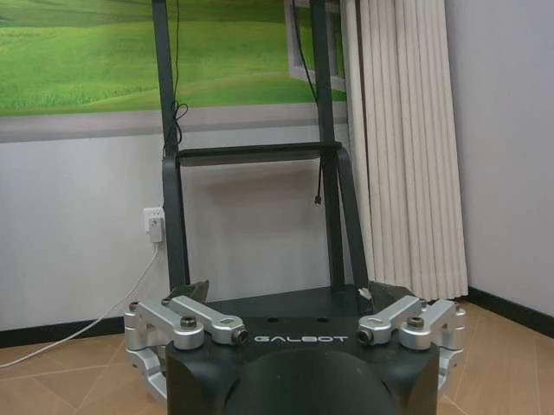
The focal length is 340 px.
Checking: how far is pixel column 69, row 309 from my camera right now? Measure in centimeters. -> Estimated at 116.9 cm.
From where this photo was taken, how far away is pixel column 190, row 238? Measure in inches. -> 48.0 in.
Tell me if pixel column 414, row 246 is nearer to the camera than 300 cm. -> Yes.
